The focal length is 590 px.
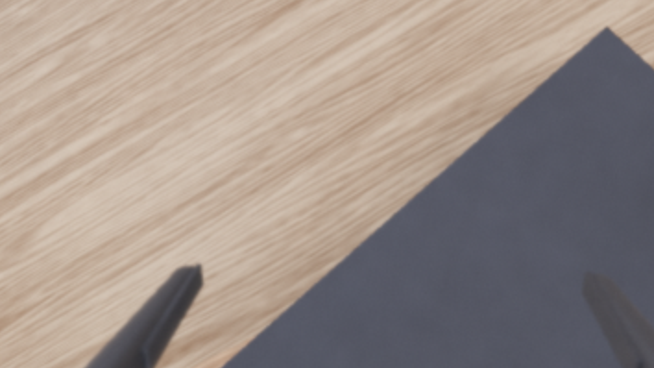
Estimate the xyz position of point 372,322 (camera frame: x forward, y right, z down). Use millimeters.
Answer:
(214, 17, 51)

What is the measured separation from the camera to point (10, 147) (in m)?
0.35

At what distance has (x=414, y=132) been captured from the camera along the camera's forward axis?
293mm

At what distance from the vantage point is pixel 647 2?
0.901ft

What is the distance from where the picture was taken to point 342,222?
0.29 meters

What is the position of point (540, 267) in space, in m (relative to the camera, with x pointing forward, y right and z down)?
(0.202, 0.077, 0.030)

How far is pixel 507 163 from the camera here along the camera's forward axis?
212mm

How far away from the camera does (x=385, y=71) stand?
30.3cm

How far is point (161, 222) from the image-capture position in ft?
1.04

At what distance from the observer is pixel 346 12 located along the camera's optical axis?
0.31 metres
